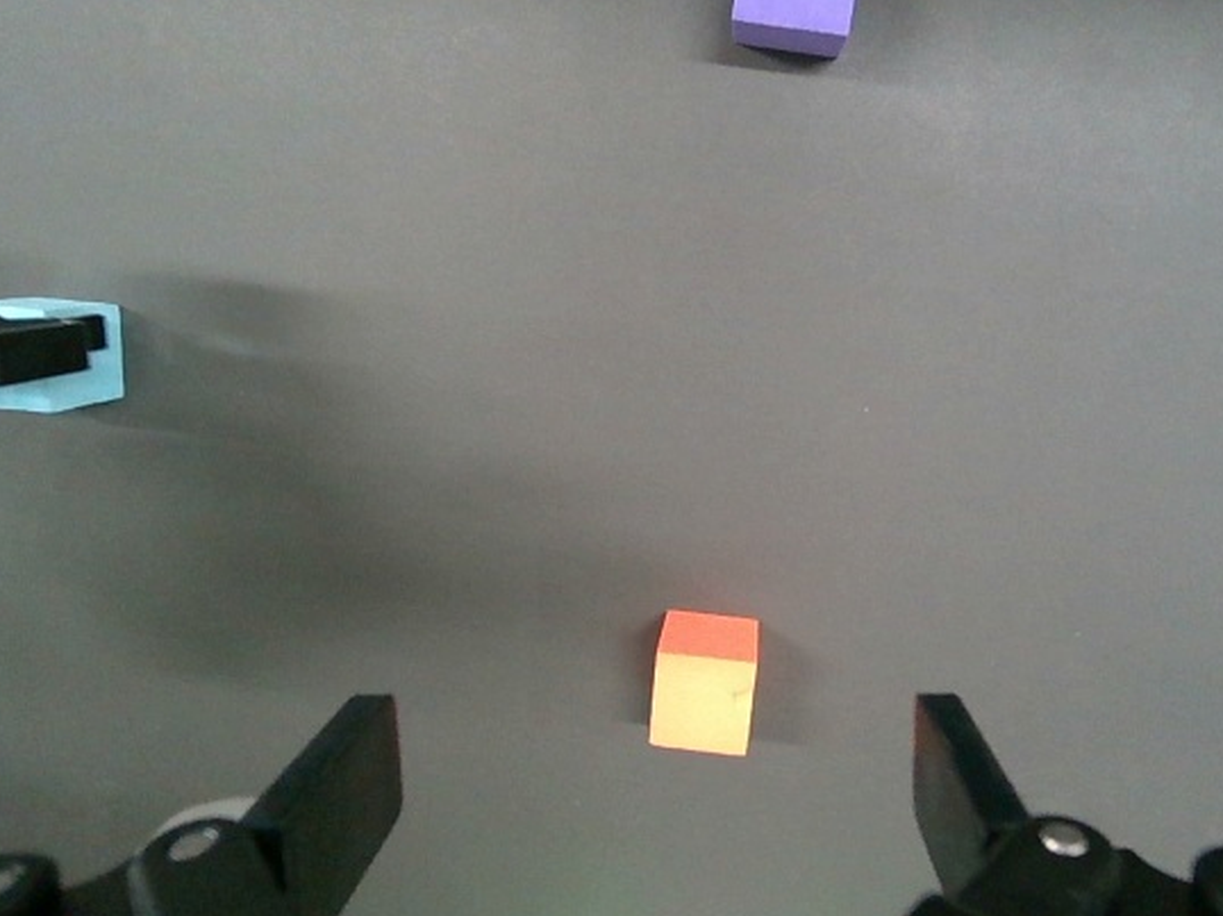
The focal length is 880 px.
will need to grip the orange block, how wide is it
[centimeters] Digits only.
6

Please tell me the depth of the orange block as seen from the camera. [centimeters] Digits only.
52

